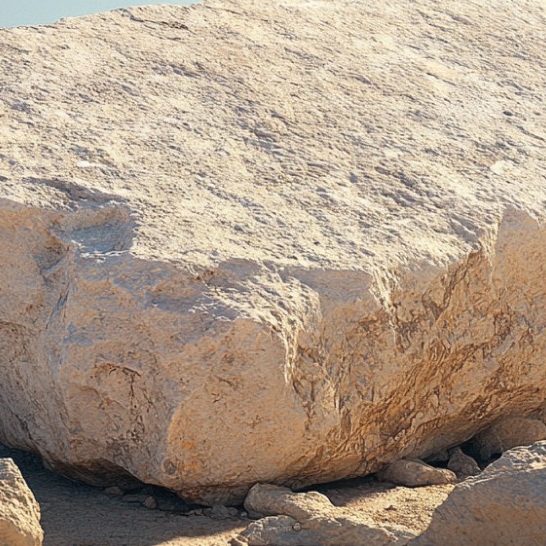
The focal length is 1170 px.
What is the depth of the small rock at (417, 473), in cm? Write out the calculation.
Opposite edges: (377, 473), (457, 479)
Actual span ≈ 27.4 cm
Span in the image = √((457 - 377)² + (479 - 473)²) = 80 px
Distance = focal length · actual span / span in the image = 1170 · 27.4 / 80 = 400.7 cm
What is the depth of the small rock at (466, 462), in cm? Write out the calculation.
Opposite edges: (452, 449), (477, 474)
Actual span ≈ 12.8 cm
Span in the image = √((477 - 452)² + (474 - 449)²) = 35 px
Distance = focal length · actual span / span in the image = 1170 · 12.8 / 35 = 427.9 cm
